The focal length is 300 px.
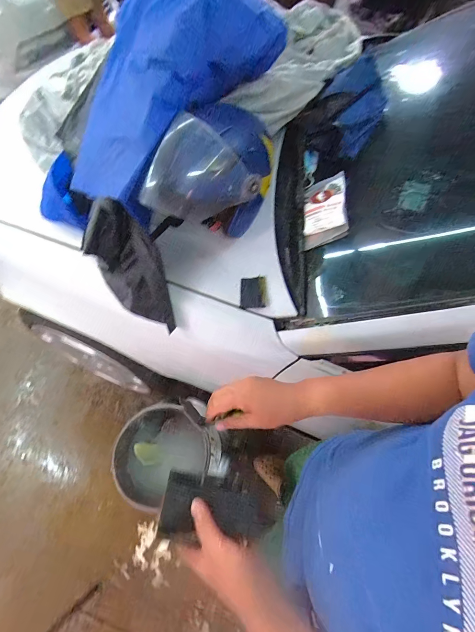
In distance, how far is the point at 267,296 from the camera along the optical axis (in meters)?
0.67

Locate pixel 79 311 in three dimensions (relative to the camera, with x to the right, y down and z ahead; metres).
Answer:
(-0.424, -0.012, 0.811)

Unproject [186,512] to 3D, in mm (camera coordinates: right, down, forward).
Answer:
(-72, 278, 428)

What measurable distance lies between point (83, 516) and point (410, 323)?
1346mm

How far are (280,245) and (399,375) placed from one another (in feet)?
1.23

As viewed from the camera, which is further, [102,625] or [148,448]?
[102,625]

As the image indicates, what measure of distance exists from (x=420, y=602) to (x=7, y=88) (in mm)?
2579

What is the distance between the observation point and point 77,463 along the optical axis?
4.130ft

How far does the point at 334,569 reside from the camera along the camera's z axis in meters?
0.33

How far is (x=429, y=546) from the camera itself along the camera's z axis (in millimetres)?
259

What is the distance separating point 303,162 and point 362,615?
0.85 meters

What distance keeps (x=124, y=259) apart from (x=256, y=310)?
0.30 meters

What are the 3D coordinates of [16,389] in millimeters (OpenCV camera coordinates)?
(-1011, 336, 1383)

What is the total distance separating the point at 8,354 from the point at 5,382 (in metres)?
0.13

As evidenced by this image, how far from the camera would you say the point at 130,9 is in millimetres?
601

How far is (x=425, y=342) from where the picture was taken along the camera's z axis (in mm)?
524

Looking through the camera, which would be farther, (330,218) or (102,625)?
(102,625)

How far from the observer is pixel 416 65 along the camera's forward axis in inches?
58.28

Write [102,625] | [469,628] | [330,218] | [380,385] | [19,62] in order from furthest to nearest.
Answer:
1. [19,62]
2. [102,625]
3. [330,218]
4. [380,385]
5. [469,628]

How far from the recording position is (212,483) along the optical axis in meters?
0.46

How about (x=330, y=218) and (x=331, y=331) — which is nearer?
(x=331, y=331)

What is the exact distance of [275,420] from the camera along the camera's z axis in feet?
1.43

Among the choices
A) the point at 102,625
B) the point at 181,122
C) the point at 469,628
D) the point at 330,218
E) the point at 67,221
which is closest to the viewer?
the point at 469,628
